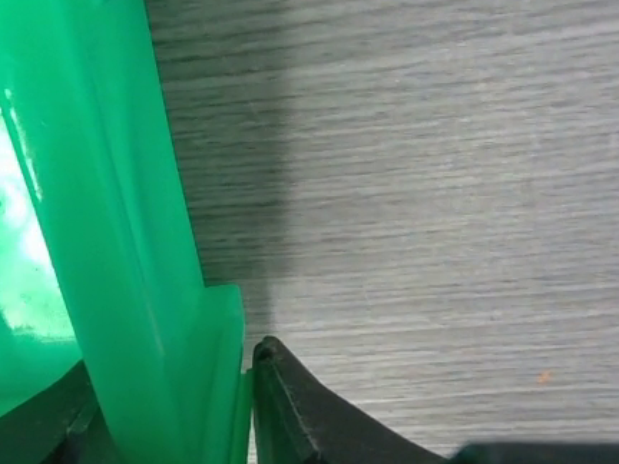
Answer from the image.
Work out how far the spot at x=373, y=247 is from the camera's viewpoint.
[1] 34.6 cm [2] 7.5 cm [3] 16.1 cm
[3] 16.1 cm
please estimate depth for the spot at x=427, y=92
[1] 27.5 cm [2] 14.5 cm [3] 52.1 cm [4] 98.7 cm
[2] 14.5 cm
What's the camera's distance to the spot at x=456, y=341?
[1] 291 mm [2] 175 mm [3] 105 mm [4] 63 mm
[2] 175 mm
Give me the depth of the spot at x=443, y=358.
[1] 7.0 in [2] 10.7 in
[1] 7.0 in
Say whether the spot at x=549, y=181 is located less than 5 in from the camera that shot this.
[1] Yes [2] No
[2] No
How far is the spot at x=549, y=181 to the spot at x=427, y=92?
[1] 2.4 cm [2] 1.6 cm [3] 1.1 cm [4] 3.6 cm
[4] 3.6 cm
